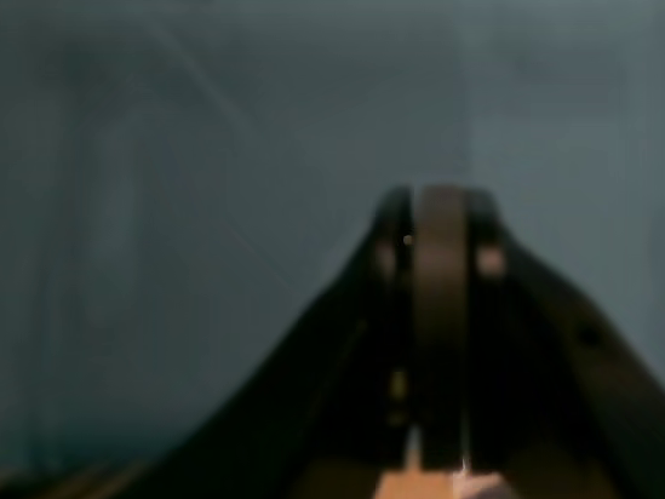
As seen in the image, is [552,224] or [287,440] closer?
[287,440]

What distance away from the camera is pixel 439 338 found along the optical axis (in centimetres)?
9.1

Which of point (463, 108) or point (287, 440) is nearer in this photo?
point (287, 440)

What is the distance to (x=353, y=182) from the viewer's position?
0.230 meters

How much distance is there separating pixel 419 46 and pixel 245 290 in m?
0.103

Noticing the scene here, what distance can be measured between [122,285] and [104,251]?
1.3 cm

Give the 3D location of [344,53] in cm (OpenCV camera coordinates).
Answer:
(0.6, -6.8, 23.5)

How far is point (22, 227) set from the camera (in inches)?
9.51

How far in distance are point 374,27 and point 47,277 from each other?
13.8 centimetres

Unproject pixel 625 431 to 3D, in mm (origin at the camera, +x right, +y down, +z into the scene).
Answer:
(29, 18, 61)

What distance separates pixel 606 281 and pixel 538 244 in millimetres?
27

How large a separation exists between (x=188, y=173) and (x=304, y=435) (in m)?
0.181

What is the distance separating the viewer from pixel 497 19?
0.228m

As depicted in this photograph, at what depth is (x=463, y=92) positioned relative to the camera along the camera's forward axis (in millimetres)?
228

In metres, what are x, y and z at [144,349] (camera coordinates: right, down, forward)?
(-0.059, 0.033, 0.231)

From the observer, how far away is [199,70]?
24.1 centimetres

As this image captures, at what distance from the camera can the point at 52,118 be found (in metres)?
0.245

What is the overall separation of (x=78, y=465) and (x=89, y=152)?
10.3 centimetres

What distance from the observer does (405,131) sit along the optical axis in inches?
9.03

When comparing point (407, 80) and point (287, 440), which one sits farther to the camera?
point (407, 80)

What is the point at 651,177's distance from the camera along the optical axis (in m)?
0.216
